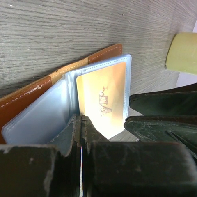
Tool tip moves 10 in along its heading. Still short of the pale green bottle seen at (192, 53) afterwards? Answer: No.
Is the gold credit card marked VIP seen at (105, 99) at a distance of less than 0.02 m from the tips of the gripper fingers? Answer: No.
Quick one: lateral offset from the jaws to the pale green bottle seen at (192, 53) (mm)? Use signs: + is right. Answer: 219
